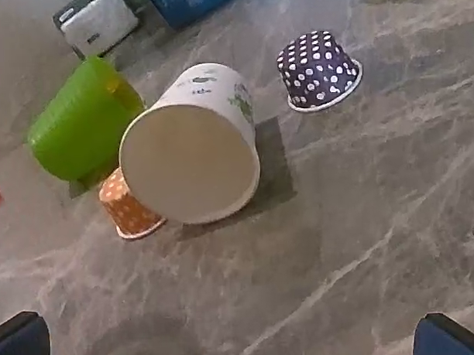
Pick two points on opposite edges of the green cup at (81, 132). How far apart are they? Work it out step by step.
Physical span: about 9.4 cm
Endpoints: (52, 175), (121, 75)
Span in pixels = sqrt((121 - 52)^2 + (175 - 75)^2) = 121 px
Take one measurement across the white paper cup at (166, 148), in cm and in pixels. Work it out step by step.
Physical span: about 7.1 cm
Endpoints: (118, 155), (256, 136)
Span in pixels = sqrt((256 - 118)^2 + (155 - 136)^2) = 139 px
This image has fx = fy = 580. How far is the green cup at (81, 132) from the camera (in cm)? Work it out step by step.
Depth = focal length * physical span / span in pixels = 580 * 9.4 / 121 = 45.1 cm
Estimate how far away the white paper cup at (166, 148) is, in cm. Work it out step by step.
Depth = focal length * physical span / span in pixels = 580 * 7.1 / 139 = 29.6 cm
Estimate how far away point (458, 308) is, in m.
0.189
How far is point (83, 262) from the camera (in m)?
0.357
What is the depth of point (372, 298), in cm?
21.4
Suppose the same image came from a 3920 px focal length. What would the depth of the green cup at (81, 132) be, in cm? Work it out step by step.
Depth = focal length * physical span / span in pixels = 3920 * 9.4 / 121 = 304.5 cm
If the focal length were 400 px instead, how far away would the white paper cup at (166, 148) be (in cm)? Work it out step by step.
Depth = focal length * physical span / span in pixels = 400 * 7.1 / 139 = 20.4 cm
